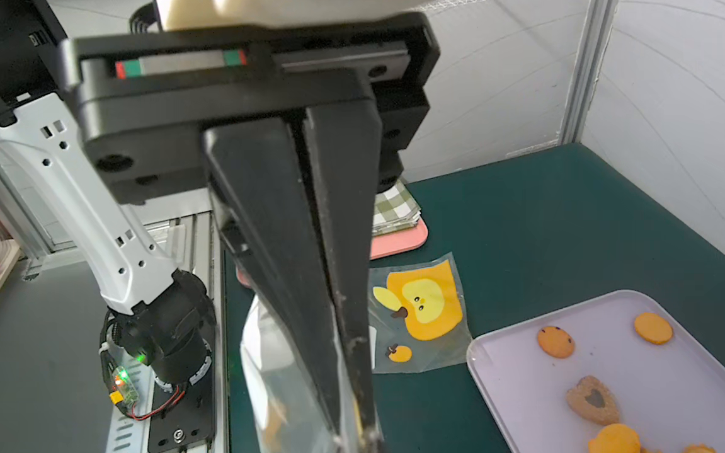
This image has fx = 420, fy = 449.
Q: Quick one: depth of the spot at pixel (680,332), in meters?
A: 0.546 m
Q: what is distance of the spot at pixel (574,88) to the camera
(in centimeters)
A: 85.4 cm
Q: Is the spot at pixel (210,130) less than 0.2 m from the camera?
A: Yes
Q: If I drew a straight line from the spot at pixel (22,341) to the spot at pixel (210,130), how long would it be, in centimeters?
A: 67.1 cm
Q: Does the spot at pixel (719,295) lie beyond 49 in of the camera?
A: No
